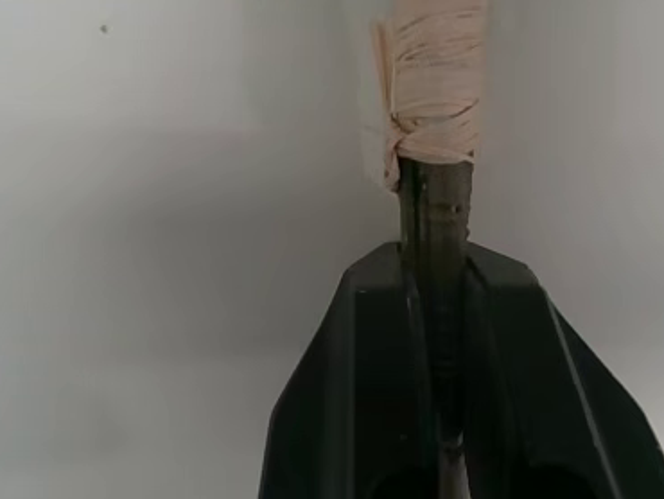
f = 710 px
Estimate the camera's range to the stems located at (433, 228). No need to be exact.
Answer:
0.09 m.
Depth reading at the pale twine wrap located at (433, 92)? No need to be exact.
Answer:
0.08 m.
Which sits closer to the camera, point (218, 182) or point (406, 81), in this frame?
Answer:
Point (406, 81).
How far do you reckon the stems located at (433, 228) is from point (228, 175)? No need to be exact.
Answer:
0.04 m.
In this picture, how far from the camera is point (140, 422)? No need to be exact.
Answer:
0.11 m.
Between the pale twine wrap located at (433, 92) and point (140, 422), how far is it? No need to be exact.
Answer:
0.07 m.
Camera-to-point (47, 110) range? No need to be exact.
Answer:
0.10 m.
